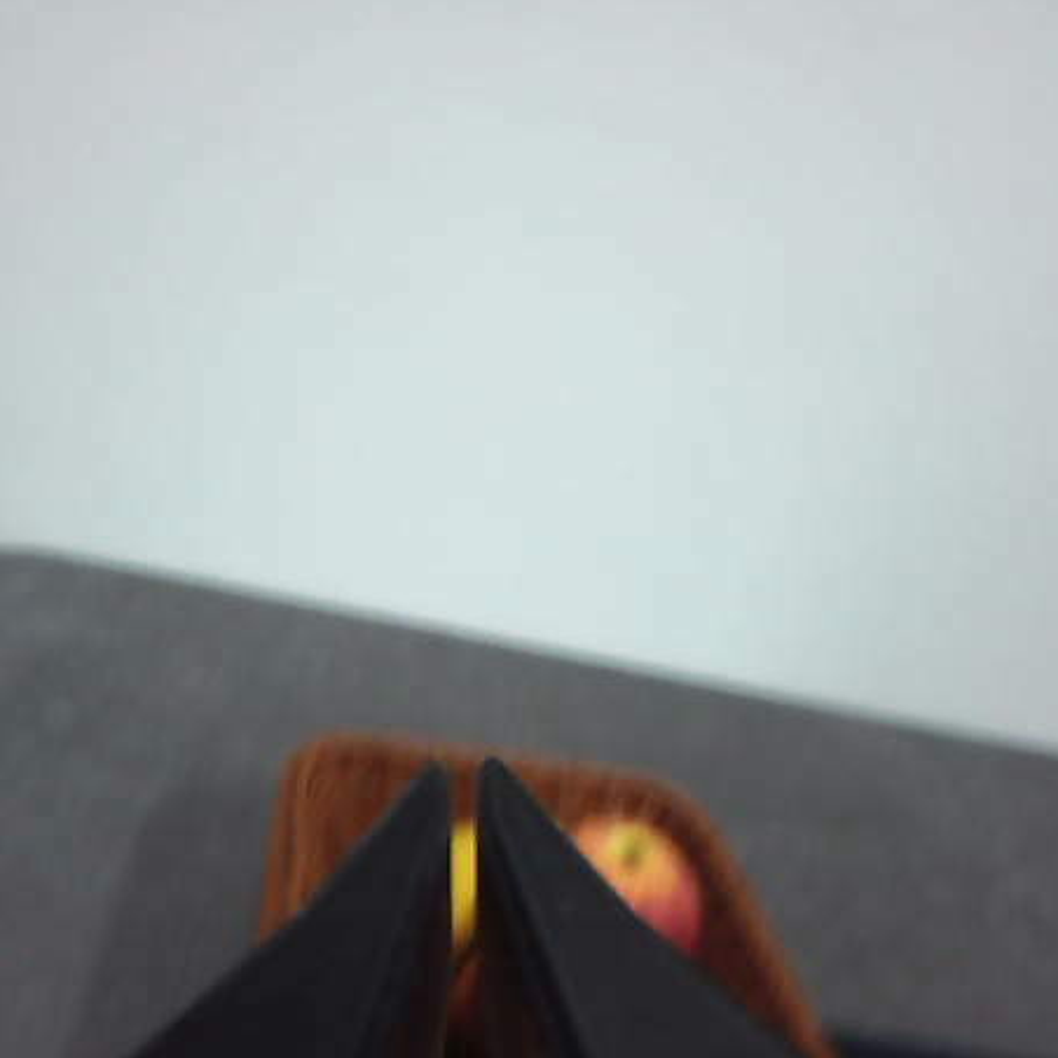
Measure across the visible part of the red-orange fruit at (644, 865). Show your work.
Physical size: about 5.8 cm
Edges: (598, 814), (702, 929)
Apparent size = sqrt((702 - 598)^2 + (929 - 814)^2) = 155 px
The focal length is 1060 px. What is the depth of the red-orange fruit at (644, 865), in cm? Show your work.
Distance from the camera = focal length * physical size / apparent size = 1060 * 5.8 / 155 = 39.7 cm
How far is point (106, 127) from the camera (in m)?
0.658
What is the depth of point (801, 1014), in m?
0.373
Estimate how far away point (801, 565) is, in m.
0.781
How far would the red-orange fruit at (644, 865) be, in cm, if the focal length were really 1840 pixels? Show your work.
Distance from the camera = focal length * physical size / apparent size = 1840 * 5.8 / 155 = 68.9 cm
